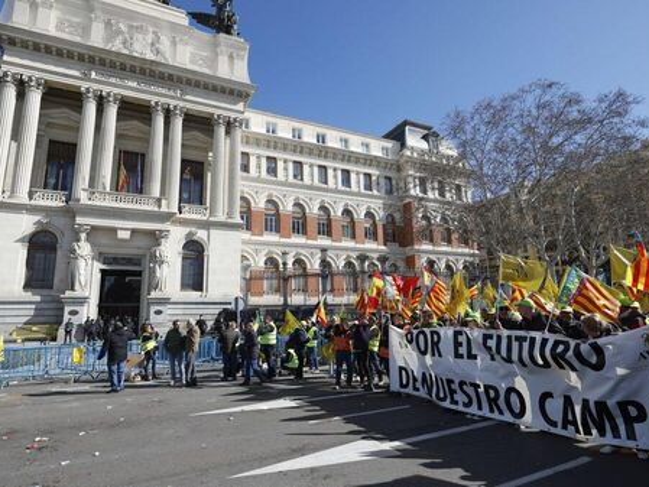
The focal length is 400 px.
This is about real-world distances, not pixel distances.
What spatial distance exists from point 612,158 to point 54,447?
83.3 feet

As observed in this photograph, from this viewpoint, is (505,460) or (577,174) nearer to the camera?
(505,460)

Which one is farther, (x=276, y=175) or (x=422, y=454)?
(x=276, y=175)

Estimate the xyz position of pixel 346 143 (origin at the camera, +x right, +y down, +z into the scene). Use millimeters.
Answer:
(2051, -9645, 38896)

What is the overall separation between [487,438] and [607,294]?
9.98 feet

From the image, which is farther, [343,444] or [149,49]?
[149,49]

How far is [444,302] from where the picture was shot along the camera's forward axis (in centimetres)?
965

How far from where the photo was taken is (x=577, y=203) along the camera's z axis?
24053mm

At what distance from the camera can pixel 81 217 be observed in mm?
20938

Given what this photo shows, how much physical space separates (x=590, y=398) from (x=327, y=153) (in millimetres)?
32872

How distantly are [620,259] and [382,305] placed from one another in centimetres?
626

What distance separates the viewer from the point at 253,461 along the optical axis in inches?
201

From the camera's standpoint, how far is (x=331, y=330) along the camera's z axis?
12.8m

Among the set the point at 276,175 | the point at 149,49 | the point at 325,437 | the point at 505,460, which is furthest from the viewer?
the point at 276,175

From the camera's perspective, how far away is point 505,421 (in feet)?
21.7

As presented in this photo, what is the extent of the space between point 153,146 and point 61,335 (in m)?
11.4

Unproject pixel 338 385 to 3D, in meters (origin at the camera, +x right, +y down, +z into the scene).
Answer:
(0.36, 3.69, 10.45)

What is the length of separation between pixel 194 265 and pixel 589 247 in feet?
83.0

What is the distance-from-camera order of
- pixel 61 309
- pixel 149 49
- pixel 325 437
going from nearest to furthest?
pixel 325 437
pixel 61 309
pixel 149 49

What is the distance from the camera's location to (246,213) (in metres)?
32.2

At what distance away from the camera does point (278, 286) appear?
31461 millimetres

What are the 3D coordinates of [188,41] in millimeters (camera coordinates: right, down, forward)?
(-8813, -13079, 25775)

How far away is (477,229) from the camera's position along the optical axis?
2602 centimetres
